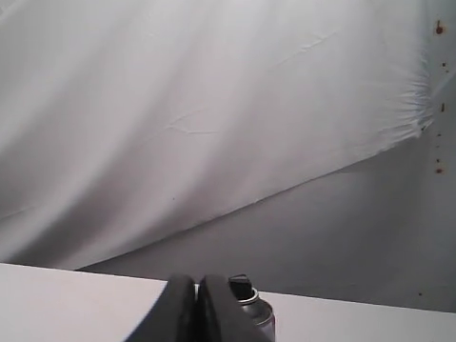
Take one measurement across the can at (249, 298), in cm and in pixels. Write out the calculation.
Actual size ~ 6.0 cm
Opposite edges: (231, 276), (274, 329)
Size in the image = sqrt((274 - 231)**2 + (329 - 276)**2) = 68 px
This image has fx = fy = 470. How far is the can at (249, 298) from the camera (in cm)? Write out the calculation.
Distance from the camera = focal length * actual size / size in the image = 470 * 6.0 / 68 = 41.5 cm
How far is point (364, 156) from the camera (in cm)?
89.5
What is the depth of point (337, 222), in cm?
96.1
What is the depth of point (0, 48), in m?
1.096
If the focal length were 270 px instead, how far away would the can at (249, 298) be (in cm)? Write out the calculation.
Distance from the camera = focal length * actual size / size in the image = 270 * 6.0 / 68 = 23.8 cm
